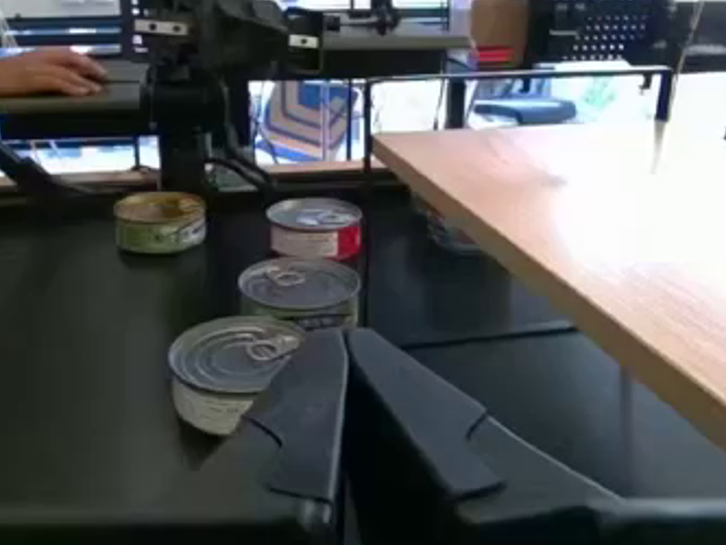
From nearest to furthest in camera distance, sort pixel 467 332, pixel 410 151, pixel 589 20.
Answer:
pixel 410 151 → pixel 467 332 → pixel 589 20

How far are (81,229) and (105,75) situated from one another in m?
0.167

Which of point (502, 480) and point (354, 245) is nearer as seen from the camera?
point (502, 480)

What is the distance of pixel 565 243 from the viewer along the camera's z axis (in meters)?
0.297

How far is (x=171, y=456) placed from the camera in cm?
37.5

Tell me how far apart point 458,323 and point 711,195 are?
0.688 ft

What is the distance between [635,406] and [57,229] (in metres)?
0.545

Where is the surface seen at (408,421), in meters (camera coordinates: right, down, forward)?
(0.004, 0.015, 0.075)

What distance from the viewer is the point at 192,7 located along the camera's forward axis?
531mm

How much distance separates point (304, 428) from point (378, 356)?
2.3 cm

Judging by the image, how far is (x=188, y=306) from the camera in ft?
1.774

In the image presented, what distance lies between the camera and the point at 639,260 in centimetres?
28.3

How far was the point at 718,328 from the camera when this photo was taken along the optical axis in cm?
23.2

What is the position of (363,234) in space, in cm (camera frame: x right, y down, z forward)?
(-0.3, -3.8, 70.3)

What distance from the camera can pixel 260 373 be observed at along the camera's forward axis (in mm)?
395

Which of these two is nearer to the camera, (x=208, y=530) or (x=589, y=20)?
(x=208, y=530)

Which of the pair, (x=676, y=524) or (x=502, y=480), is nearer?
(x=676, y=524)

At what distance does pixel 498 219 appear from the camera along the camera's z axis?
1.035 feet

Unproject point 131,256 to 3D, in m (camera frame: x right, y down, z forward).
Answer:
(-0.213, -0.015, 0.629)

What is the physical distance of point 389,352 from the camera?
0.095 meters

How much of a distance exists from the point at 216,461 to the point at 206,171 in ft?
2.350

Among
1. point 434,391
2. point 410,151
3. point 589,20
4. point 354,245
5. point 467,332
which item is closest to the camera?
point 434,391

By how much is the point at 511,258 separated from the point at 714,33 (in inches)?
115.44
